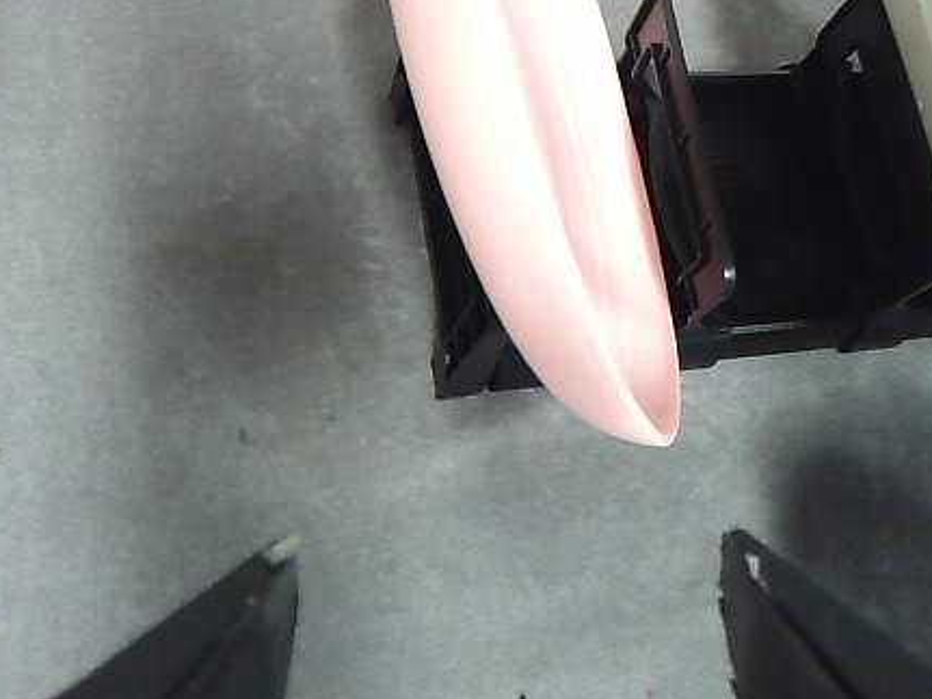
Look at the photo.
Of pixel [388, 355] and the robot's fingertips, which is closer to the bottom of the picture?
The robot's fingertips
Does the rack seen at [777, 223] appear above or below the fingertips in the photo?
Above
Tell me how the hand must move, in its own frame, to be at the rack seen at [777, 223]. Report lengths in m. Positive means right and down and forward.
0.104, 0.026, 0.273
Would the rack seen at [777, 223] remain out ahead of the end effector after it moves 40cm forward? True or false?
False
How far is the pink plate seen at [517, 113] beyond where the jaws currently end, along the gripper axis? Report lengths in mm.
75
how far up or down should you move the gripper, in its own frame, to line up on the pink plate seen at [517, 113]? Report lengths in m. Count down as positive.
-0.046
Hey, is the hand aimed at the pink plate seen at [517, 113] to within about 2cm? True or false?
False
